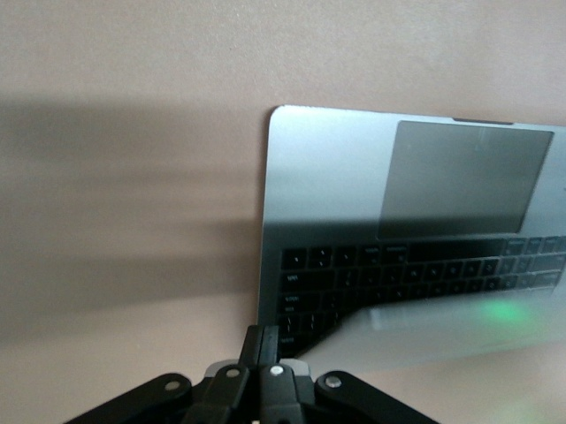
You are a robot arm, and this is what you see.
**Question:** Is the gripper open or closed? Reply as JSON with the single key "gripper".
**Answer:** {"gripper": "closed"}

**Question:** How far into the scene is the spot at <211, 329>, counting from the camera, in millimeters?
**Answer:** Approx. 245 mm

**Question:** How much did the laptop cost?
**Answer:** The photo can't tell us the laptop's price.

**Question:** Estimate the distance from the camera to the keyboard near <416, 274>. Report lengths in millimeters.
**Answer:** Approx. 268 mm

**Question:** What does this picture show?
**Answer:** A silver laptop with black keys and a large trackpad lies on a plain beige surface, with a black gripper at the bottom edge and a soft shadow to the left.

